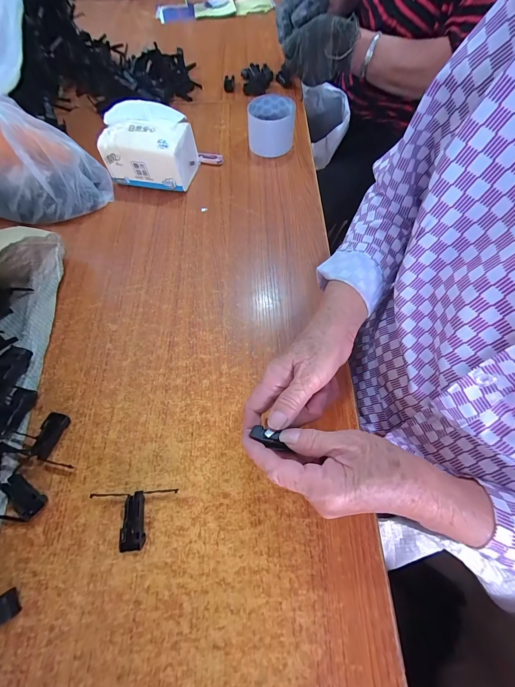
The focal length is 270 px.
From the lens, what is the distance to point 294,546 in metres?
0.267

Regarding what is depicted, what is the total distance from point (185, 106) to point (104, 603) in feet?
2.644

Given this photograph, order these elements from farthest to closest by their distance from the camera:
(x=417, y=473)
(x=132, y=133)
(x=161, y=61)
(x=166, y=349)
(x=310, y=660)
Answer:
(x=161, y=61)
(x=132, y=133)
(x=166, y=349)
(x=310, y=660)
(x=417, y=473)

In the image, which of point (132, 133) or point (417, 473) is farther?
point (132, 133)

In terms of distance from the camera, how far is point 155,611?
0.814ft

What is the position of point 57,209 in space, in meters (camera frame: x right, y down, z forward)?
(-0.316, -0.213, 0.422)

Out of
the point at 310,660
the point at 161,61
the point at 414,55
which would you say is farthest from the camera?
the point at 161,61

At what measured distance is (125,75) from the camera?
55.4 centimetres

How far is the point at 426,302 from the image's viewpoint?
250 millimetres

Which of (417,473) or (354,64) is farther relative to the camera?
(354,64)

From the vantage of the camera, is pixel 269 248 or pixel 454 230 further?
pixel 269 248

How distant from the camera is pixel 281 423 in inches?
9.42

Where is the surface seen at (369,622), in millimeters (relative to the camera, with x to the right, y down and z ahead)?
(98, 244, 246)

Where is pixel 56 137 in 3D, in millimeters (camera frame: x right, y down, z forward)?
(-293, -301, 385)

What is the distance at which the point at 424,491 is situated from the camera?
19.9 cm

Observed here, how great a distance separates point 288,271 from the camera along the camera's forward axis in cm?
40.2

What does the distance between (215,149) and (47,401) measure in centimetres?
51.5

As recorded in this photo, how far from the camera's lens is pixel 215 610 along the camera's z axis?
0.815ft

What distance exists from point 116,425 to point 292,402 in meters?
0.211

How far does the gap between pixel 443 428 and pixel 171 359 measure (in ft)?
0.993

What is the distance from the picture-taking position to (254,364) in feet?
1.127

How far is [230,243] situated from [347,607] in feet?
1.462

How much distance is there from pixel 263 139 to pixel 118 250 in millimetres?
322
